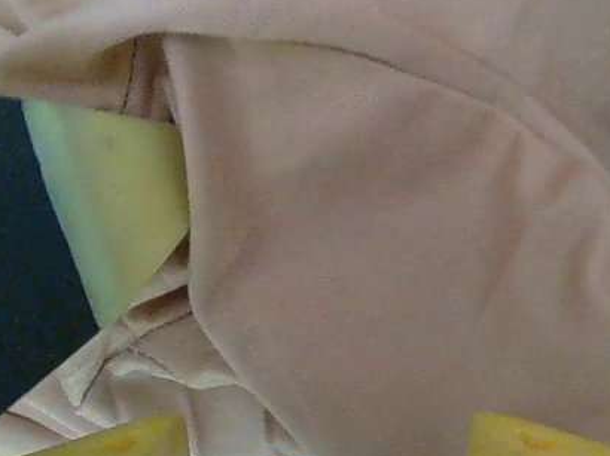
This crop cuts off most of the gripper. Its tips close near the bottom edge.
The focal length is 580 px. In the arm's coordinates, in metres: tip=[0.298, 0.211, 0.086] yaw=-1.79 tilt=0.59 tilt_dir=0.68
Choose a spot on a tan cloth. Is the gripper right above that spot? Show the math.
Tan cloth: pixel (482, 107)
Going straight down, the gripper lands at: (409, 365)
Gap right in the image ≈ 0.012 m
Gap up in the image ≈ 0.057 m
Image right, in the arm's axes = (cos(yaw), sin(yaw)) = (cos(-1.79), sin(-1.79)) = (-0.217, -0.976)
Image up, in the arm's axes = (-sin(yaw), cos(yaw)) = (0.976, -0.217)
Move = gap right * image right + gap up * image up = 0.012 * (-0.217, -0.976) + 0.057 * (0.976, -0.217) = (0.053, -0.024) m
Goal = tip + move = (0.298, 0.211) + (0.053, -0.024) = (0.351, 0.187) m
Distance to move = sqrt(0.053^2 + (-0.024)^2) = 0.058 m
Lined up (within 0.02 m)? 0.058 >= 0.02, so no
